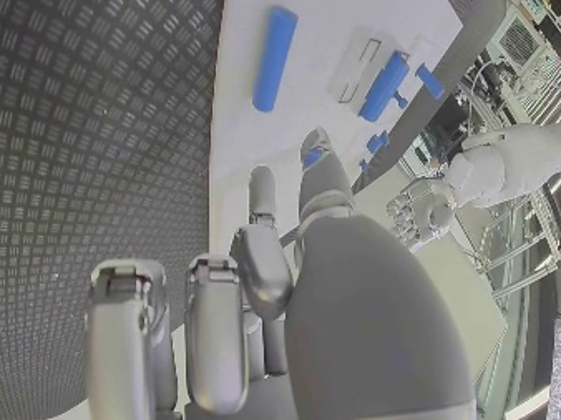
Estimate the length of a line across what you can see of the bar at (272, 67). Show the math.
Physical size ≈ 5.0 cm
Edges: (264, 112), (284, 9)
Size in pixels = √((284 - 264)² + (112 - 9)²) = 105 px
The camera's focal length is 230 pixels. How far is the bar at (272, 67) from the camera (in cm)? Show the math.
Depth = focal length × physical size / size in pixels = 230 × 5.0 / 105 = 11.0 cm
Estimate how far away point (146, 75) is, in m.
0.082
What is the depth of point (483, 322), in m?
1.052
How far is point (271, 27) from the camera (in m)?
0.095
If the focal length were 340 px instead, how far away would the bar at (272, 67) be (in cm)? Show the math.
Depth = focal length × physical size / size in pixels = 340 × 5.0 / 105 = 16.2 cm
